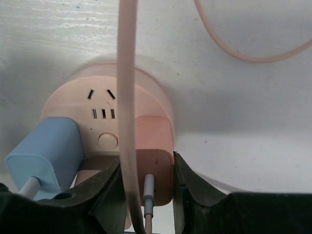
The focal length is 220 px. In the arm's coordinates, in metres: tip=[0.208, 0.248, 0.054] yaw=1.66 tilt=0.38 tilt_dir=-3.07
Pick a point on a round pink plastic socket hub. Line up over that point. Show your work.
Round pink plastic socket hub: at (107, 101)
Going straight down, the gripper lands at: (151, 157)
Error right in the picture ≈ -0.029 m
Error up in the picture ≈ 0.037 m
Picture right, in the arm's axes = (cos(yaw), sin(yaw)) = (cos(1.66), sin(1.66)) = (-0.089, 0.996)
Picture up, in the arm's axes = (-sin(yaw), cos(yaw)) = (-0.996, -0.089)
Move = error right × picture right + error up × picture up = -0.029 × (-0.089, 0.996) + 0.037 × (-0.996, -0.089) = (-0.034, -0.032) m
Target = tip + move = (0.208, 0.248) + (-0.034, -0.032) = (0.174, 0.216) m
Length of the move = √((-0.034)² + (-0.032)²) = 0.047 m
Lined up to begin with (within 0.02 m)? 0.047 ≥ 0.02, so no
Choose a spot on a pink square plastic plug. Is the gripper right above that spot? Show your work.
Pink square plastic plug: at (155, 156)
Going straight down, the gripper lands at: (151, 157)
Error right in the picture ≈ 0.004 m
Error up in the picture ≈ 0.019 m
Picture right, in the arm's axes = (cos(yaw), sin(yaw)) = (cos(1.66), sin(1.66)) = (-0.089, 0.996)
Picture up, in the arm's axes = (-sin(yaw), cos(yaw)) = (-0.996, -0.089)
Move = error right × picture right + error up × picture up = 0.004 × (-0.089, 0.996) + 0.019 × (-0.996, -0.089) = (-0.019, 0.002) m
Target = tip + move = (0.208, 0.248) + (-0.019, 0.002) = (0.189, 0.250) m
Length of the move = √((-0.019)² + 0.002²) = 0.019 m
Lined up (within 0.02 m)? 0.019 < 0.02, so yes
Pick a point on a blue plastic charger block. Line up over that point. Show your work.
Blue plastic charger block: at (47, 153)
Going straight down, the gripper lands at: (151, 157)
Error right in the picture ≈ -0.056 m
Error up in the picture ≈ 0.020 m
Picture right, in the arm's axes = (cos(yaw), sin(yaw)) = (cos(1.66), sin(1.66)) = (-0.089, 0.996)
Picture up, in the arm's axes = (-sin(yaw), cos(yaw)) = (-0.996, -0.089)
Move = error right × picture right + error up × picture up = -0.056 × (-0.089, 0.996) + 0.020 × (-0.996, -0.089) = (-0.015, -0.058) m
Target = tip + move = (0.208, 0.248) + (-0.015, -0.058) = (0.193, 0.190) m
Length of the move = √((-0.015)² + (-0.058)²) = 0.060 m
Lined up to begin with (within 0.02 m)? 0.060 ≥ 0.02, so no
